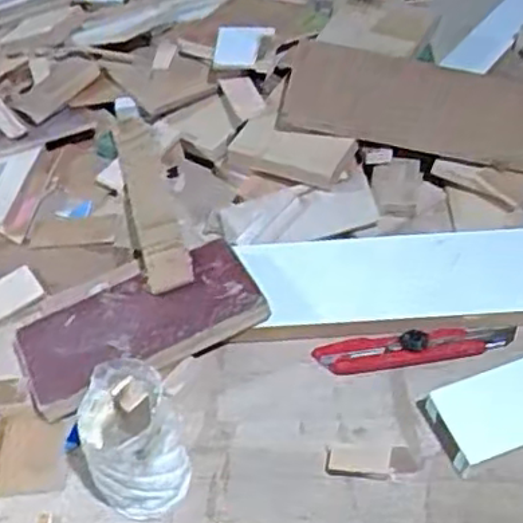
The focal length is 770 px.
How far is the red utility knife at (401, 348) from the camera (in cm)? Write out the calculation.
Opposite edges: (313, 358), (516, 332)
Physical span across the line of sight ≈ 16.7 cm
Apparent span = √((516 - 313)² + (358 - 332)²) = 205 px
Depth = focal length · physical span / apparent span = 770 · 16.7 / 205 = 62.7 cm
